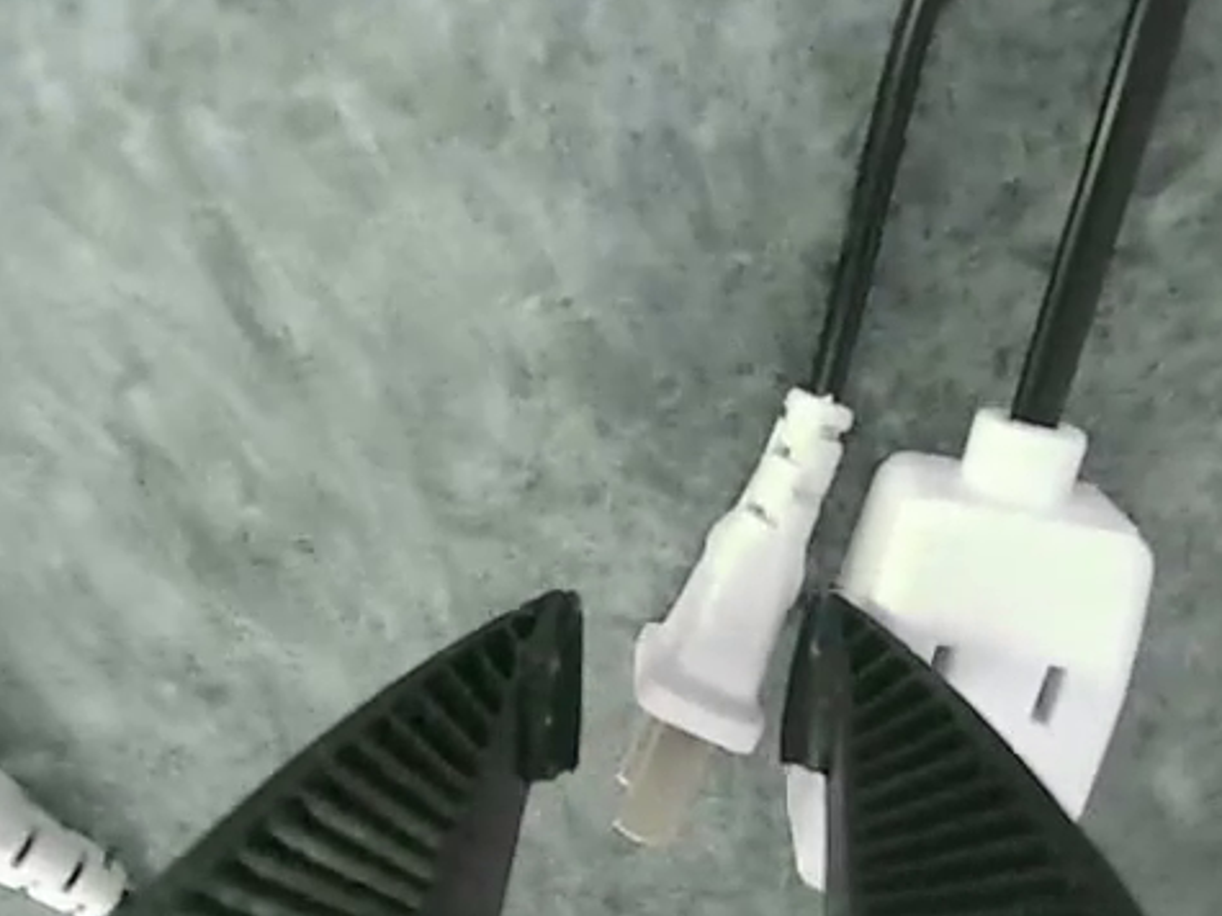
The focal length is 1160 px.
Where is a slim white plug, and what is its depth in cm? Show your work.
Location: (703, 657)
Endpoints: (655, 841), (774, 426)
Size in the image = √((774 - 655)² + (841 - 426)²) = 432 px
True size ≈ 4.9 cm
Distance from the camera = focal length × true size / size in the image = 1160 × 4.9 / 432 = 13.2 cm
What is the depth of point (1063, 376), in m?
0.12
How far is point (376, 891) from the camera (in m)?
0.09
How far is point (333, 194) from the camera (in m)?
0.13
